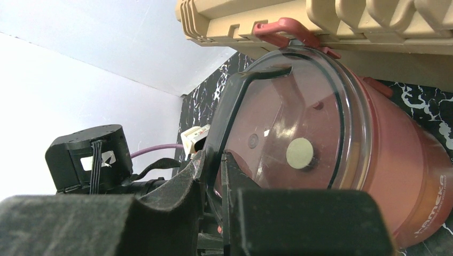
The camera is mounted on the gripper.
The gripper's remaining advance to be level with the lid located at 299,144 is 10 millimetres.
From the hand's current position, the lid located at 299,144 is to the right.
